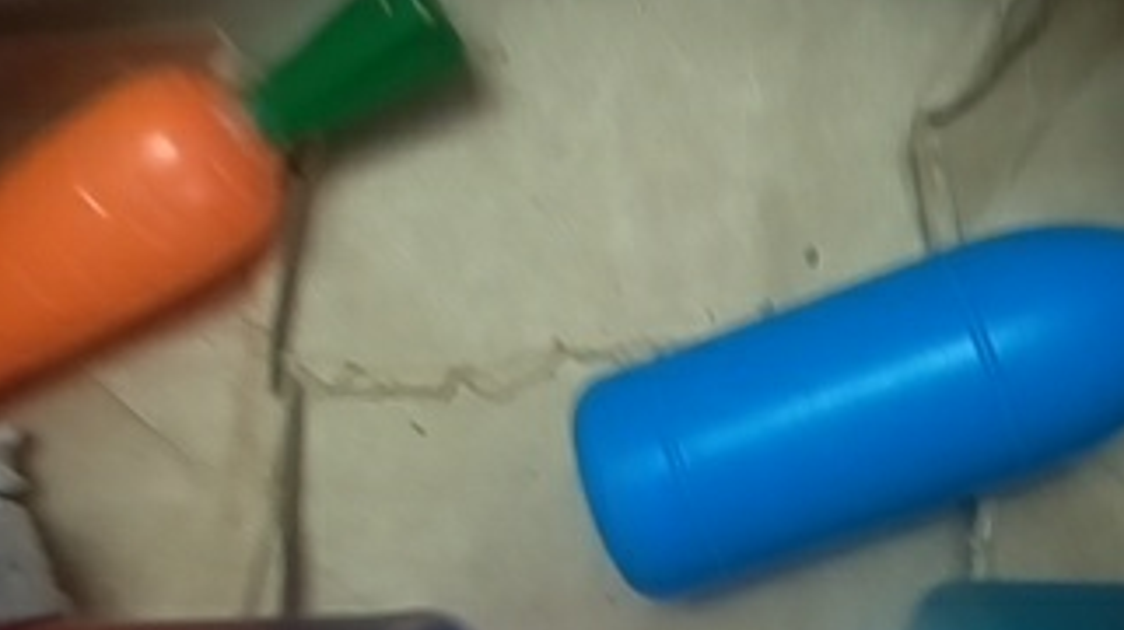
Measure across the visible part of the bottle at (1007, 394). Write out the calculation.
Physical size ≈ 3.2 cm
Edge pixels: (956, 251), (1036, 475)
Size in pixels = √((1036 - 956)² + (475 - 251)²) = 238 px
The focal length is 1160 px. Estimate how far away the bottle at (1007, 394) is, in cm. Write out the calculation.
Distance = focal length · physical size / size in pixels = 1160 · 3.2 / 238 = 15.6 cm
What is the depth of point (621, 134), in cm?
18.2
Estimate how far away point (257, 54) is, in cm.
18.3
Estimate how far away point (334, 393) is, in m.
0.180
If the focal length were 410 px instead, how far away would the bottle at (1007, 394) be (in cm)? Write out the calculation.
Distance = focal length · physical size / size in pixels = 410 · 3.2 / 238 = 5.5 cm
